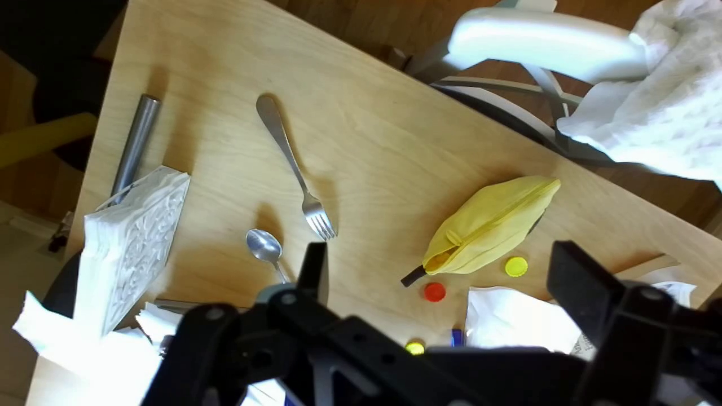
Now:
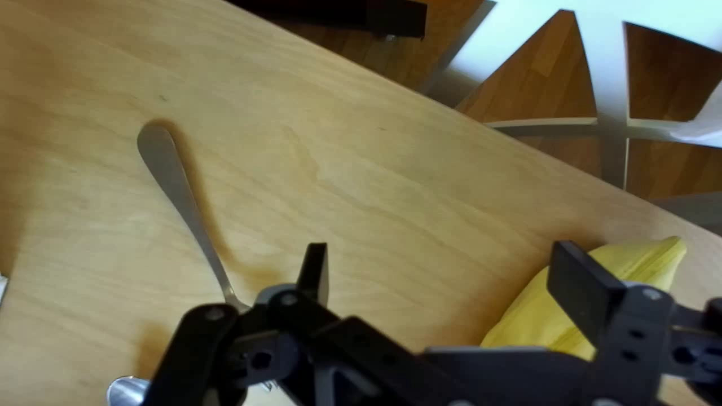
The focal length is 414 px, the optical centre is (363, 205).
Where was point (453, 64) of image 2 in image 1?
[443, 59]
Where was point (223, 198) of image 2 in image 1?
[302, 138]
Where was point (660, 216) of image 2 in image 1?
[560, 161]
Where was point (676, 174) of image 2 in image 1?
hidden
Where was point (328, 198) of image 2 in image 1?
[361, 141]
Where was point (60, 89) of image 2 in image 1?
[213, 74]
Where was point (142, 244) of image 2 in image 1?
[258, 161]
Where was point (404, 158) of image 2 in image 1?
[406, 120]
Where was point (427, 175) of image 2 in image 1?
[420, 130]
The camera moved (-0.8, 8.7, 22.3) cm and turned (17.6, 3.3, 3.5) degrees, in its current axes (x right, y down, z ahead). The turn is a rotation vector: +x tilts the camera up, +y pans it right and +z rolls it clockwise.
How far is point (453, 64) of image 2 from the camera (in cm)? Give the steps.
In image 1: (443, 59)
Lens distortion: small
With the camera's turn undone = (443, 59) rotated by (-17.6, -3.3, -3.5) degrees = (410, 189)
Disparity in y = 189 - 64 = 125 px
Pixels from centre = 189 - 205 = -16 px
Depth = (focal length · move down - pixels from centre · move ahead) / disparity = (414 · 8.7 - (-16) · 22.3) / 125 = (3601.8 - (-356.8)) / 125 = 3958.6 / 125 = 31.7 cm
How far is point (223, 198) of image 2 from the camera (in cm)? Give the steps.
In image 1: (302, 138)
Lens distortion: small
With the camera's turn undone = (302, 138) rotated by (-17.6, -3.3, -3.5) degrees = (277, 271)
Disparity in y = 271 - 198 = 73 px
Pixels from centre = 271 - 205 = 66 px
Depth = (focal length · move down - pixels from centre · move ahead) / disparity = (414 · 8.7 - 66 · 22.3) / 73 = (3601.8 - 1471.8) / 73 = 2130 / 73 = 29.2 cm
